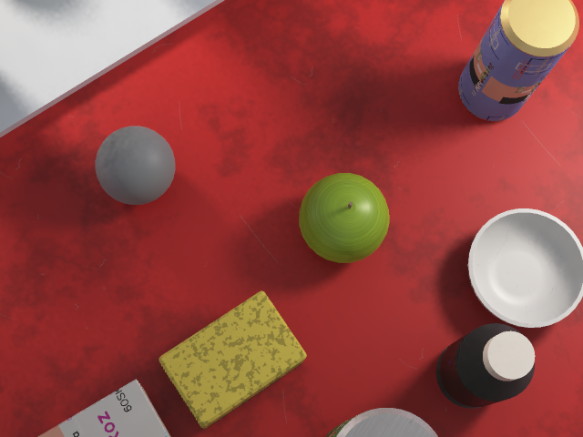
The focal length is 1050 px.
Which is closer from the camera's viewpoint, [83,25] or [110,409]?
[110,409]

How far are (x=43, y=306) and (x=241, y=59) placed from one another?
0.785 ft

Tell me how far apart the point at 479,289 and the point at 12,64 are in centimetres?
38.5

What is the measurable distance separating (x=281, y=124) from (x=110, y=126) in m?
0.129

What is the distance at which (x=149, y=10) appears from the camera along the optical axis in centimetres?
80.3

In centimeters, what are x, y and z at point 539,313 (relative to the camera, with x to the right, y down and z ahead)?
(18.2, 7.0, 76.3)

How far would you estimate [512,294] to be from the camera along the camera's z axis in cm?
77.1

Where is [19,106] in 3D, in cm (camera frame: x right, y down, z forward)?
(-20.2, -8.3, 77.7)

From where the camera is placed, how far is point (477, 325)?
76.8cm

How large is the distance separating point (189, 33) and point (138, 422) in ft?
1.015

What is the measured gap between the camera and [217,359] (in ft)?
2.331

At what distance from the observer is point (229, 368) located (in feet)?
2.328

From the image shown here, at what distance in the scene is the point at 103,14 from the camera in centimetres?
79.9

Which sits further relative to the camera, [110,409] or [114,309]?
[114,309]

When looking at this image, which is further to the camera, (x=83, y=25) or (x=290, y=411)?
(x=83, y=25)

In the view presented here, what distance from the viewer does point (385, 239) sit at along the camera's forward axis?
779 mm

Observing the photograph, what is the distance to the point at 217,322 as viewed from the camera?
71.7 cm

